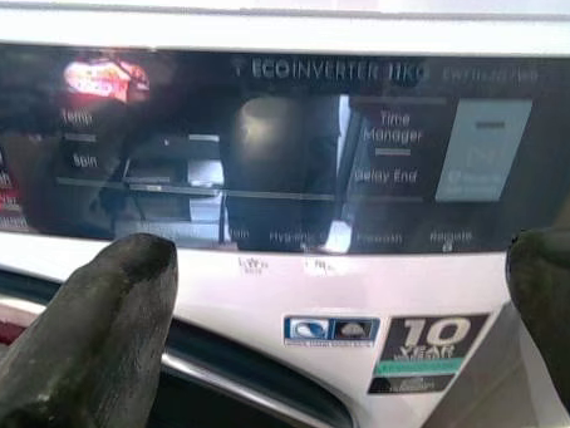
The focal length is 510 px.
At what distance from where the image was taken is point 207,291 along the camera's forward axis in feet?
0.742

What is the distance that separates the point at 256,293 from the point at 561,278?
157 millimetres

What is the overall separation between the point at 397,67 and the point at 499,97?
0.038 metres

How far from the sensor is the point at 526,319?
0.095 meters

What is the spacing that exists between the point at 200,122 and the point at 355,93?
0.174 ft

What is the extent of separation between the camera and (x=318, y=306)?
0.764 ft

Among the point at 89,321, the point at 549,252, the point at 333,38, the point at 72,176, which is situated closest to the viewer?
the point at 89,321

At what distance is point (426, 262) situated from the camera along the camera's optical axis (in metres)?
0.215

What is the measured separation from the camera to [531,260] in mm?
92

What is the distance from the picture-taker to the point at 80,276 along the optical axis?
0.238 feet

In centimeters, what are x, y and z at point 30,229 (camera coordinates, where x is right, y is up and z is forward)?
(-10.8, -0.6, 21.1)

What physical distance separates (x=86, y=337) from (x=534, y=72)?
6.22 inches

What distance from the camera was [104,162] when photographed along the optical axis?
187 mm

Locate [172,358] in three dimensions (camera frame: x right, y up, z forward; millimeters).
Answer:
(-56, -73, 249)

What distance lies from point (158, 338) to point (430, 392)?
0.258 metres

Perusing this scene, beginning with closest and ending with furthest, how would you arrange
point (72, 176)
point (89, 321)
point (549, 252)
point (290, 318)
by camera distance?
point (89, 321)
point (549, 252)
point (72, 176)
point (290, 318)

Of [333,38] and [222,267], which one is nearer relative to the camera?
[333,38]

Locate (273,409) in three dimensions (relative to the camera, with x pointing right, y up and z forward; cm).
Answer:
(-0.7, -11.2, 28.3)

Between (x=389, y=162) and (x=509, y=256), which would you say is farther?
(x=389, y=162)

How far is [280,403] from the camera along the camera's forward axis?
278 millimetres

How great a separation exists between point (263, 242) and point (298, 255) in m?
0.016

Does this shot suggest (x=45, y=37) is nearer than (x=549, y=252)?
No

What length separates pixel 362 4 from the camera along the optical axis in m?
0.143
